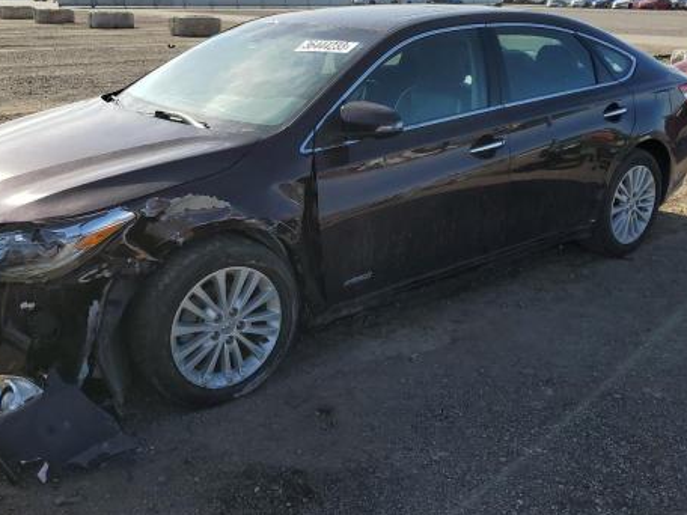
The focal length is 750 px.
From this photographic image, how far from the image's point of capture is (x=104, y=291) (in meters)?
3.02

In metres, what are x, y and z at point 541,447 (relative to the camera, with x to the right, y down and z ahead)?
(0.86, 0.83, 3.36)

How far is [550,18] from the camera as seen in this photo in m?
5.14

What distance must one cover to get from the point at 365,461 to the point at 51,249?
157cm

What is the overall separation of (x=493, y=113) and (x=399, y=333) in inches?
55.6

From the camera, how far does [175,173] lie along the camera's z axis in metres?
3.26

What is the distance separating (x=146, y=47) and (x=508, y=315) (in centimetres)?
2026

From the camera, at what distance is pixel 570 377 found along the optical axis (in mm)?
3970

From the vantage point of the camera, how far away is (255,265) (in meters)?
3.43

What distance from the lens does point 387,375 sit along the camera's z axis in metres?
3.90

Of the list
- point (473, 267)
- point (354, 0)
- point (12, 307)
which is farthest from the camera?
point (354, 0)

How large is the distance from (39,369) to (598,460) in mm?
2368

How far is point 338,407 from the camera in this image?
3.59 metres

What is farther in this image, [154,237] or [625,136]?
[625,136]

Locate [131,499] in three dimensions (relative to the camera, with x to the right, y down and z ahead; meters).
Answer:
(-0.83, 0.95, 2.92)

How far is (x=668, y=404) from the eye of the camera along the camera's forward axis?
3762mm

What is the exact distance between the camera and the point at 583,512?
298 centimetres

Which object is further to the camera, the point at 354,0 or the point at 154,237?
the point at 354,0

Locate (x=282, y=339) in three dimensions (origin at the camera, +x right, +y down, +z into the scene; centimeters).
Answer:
(-30, 40, 367)

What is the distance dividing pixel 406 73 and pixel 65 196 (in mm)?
2029

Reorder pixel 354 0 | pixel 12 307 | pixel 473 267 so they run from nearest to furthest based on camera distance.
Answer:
1. pixel 12 307
2. pixel 473 267
3. pixel 354 0

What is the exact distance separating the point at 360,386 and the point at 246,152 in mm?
1297

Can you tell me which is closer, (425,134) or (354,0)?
(425,134)
